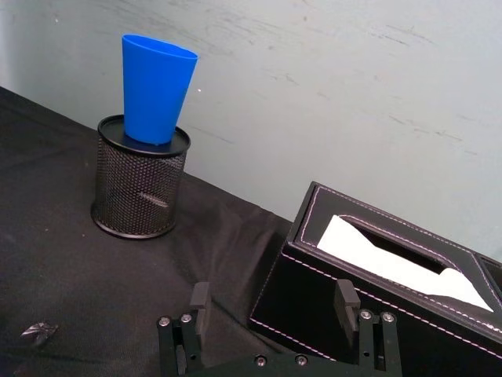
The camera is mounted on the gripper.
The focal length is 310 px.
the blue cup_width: 5 cm
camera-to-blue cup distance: 24 cm
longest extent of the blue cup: 9 cm
